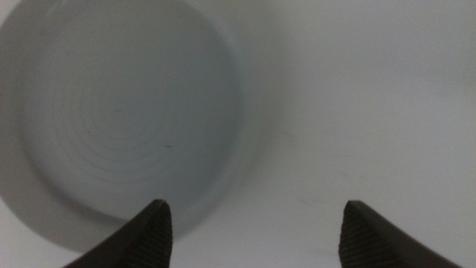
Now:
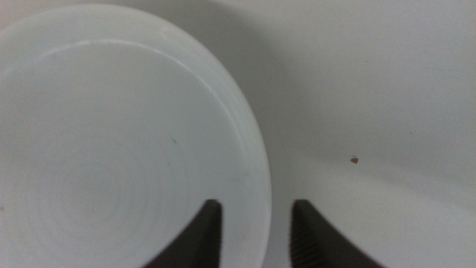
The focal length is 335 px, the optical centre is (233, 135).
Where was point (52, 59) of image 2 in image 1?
out of view
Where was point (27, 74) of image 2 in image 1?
out of view
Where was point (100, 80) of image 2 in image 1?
out of view
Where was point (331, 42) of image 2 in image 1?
out of view
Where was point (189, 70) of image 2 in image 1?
out of view
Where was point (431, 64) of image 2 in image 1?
out of view
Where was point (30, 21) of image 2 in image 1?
out of view
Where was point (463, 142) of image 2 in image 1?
out of view
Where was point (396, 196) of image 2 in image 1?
out of view
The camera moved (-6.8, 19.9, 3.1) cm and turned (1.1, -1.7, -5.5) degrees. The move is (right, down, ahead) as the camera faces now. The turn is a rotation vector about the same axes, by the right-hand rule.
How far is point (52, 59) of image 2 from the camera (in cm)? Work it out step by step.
Match in image 1: out of view, so can't triangulate
Depth ≈ 18.4 cm
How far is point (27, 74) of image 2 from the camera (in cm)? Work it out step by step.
Match in image 1: out of view, so can't triangulate
Depth ≈ 18.5 cm
